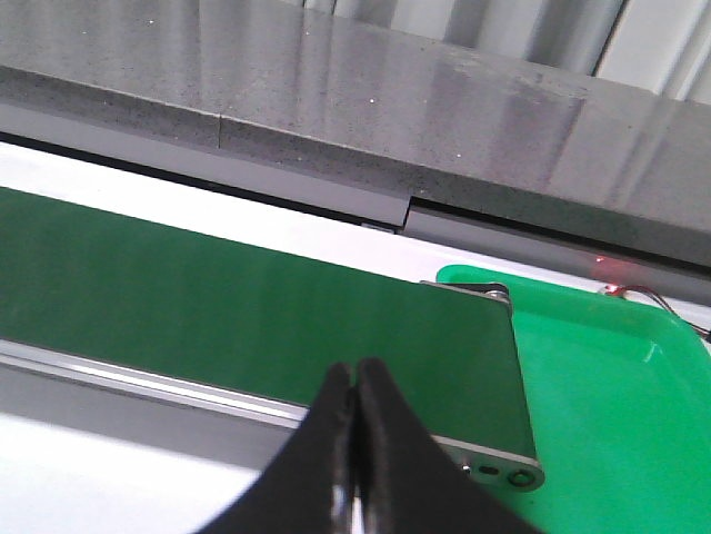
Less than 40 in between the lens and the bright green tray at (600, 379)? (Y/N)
Y
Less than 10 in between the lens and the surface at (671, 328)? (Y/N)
N
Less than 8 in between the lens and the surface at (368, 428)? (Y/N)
Y
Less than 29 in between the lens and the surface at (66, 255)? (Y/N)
Y
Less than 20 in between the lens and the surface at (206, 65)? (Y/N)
N
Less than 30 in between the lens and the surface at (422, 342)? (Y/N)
Y
